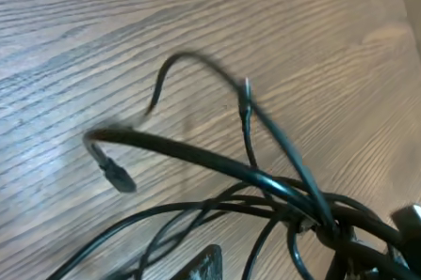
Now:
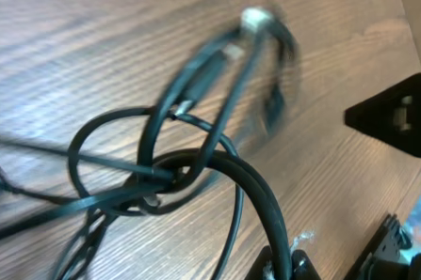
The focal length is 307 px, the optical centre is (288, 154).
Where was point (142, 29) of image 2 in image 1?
[65, 58]
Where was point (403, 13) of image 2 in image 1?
[405, 15]
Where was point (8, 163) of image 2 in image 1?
out of view
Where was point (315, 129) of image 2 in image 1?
[305, 162]
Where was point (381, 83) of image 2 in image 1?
[382, 98]
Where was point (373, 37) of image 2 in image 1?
[372, 45]
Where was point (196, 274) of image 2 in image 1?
out of view
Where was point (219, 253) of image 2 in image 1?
out of view
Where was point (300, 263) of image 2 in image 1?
on the gripper
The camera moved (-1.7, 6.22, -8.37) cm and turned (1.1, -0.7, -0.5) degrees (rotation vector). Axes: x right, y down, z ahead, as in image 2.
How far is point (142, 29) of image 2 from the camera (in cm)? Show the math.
Same point in image 1: (65, 58)
Lens distortion: small
Corrected for the turn = (65, 58) rotated by (-1.1, 0.7, 0.5) degrees = (73, 63)
Shift in x = 73 - 142 = -69 px
Pixels from centre = 73 - 288 = -215 px
Depth = (focal length * move right - pixels from centre * move ahead) / shift = (307 * (-1.7) - (-215) * (-8.37)) / (-69) = (-521.9 - 1799.55) / (-69) = -2321.45 / (-69) = 33.6 cm
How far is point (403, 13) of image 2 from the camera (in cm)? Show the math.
Same point in image 1: (405, 15)
Lens distortion: small
Corrected for the turn = (405, 15) rotated by (-1.1, 0.7, 0.5) degrees = (409, 22)
Shift in y = 22 - 13 = 9 px, too small to triangulate
Depth by eye: about 80.7 cm
